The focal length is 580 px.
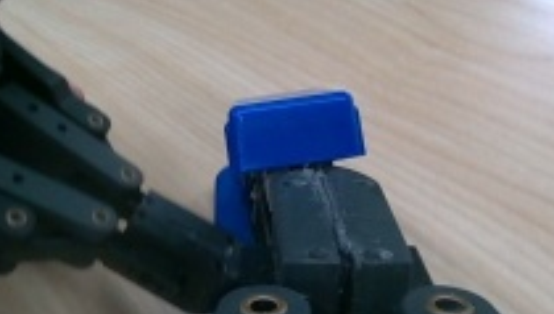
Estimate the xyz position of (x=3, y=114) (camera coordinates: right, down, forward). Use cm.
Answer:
(-7.7, -1.2, 16.2)

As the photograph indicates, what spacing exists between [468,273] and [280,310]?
147 mm

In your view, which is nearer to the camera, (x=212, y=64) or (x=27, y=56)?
(x=27, y=56)

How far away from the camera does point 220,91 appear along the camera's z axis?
300 millimetres

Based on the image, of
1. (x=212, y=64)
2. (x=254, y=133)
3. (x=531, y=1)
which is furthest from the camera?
(x=531, y=1)

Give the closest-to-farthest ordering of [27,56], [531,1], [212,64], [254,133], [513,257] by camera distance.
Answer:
[254,133] → [27,56] → [513,257] → [212,64] → [531,1]

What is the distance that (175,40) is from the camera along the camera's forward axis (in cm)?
34.5

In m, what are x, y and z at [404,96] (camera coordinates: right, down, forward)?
(0.063, -0.030, 0.284)

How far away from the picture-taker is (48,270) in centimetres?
21.4

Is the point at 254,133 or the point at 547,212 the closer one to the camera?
the point at 254,133

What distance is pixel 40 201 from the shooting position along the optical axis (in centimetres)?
14.6

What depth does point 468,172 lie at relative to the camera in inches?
9.38

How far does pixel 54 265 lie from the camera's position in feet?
0.707

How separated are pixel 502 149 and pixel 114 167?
0.166 m

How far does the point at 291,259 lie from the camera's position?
80 mm

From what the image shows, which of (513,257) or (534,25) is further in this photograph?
(534,25)

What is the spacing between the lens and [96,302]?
20.1 cm

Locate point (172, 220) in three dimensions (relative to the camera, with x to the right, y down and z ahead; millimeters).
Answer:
(-30, 18, 166)

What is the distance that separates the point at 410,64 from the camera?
12.05 inches

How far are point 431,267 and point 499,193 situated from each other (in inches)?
1.95

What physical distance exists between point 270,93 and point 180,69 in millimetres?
58

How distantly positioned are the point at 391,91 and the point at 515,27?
97 mm

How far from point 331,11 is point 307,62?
0.203 feet
